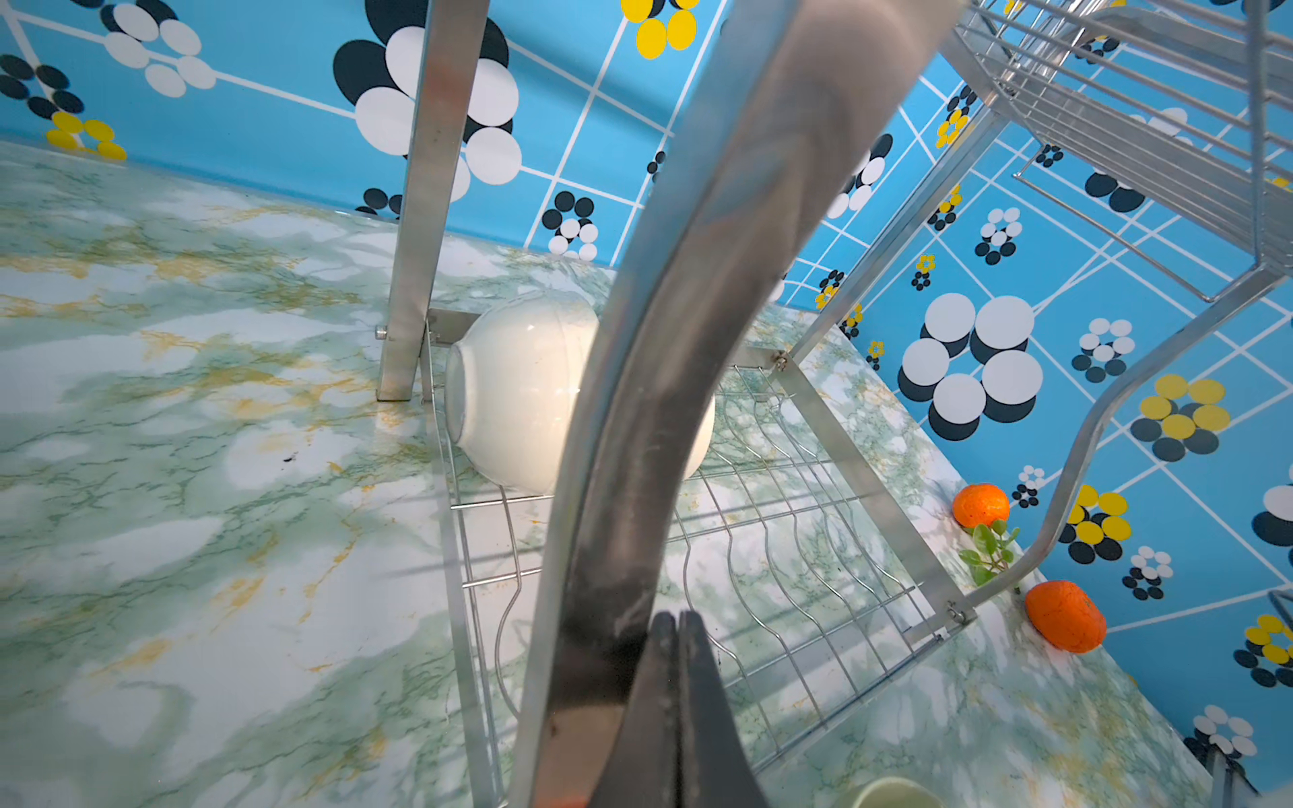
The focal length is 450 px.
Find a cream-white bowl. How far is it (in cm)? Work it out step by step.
Position in the image: (518, 360)
Endpoints: (487, 477), (536, 292)
Span in the image = √((536 - 487)² + (477 - 292)²) = 191 px
Actual span ≈ 10.3 cm
Depth = focal length × actual span / span in the image = 450 × 10.3 / 191 = 24.3 cm
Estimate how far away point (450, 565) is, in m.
0.257
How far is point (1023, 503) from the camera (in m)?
0.703
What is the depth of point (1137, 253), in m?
0.608
